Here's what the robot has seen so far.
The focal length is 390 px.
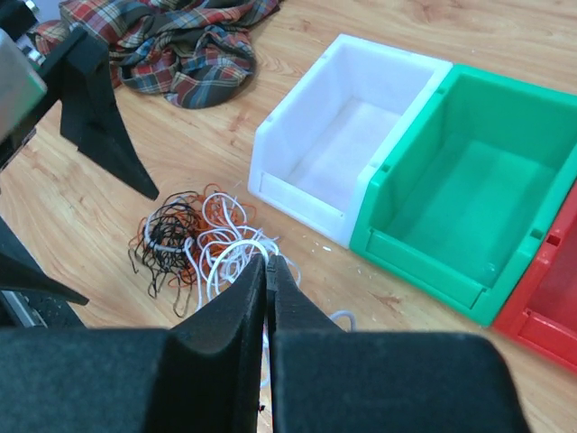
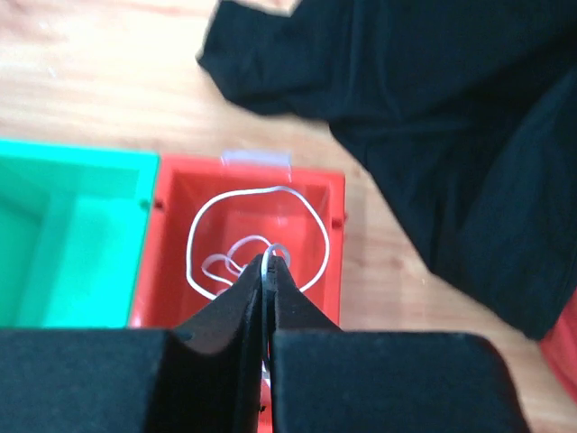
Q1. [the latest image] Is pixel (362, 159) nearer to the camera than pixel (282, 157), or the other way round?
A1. pixel (282, 157)

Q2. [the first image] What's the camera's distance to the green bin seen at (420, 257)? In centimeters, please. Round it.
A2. 30

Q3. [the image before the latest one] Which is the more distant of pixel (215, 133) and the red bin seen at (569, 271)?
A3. pixel (215, 133)

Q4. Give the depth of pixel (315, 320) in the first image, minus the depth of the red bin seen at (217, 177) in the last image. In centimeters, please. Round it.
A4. -17

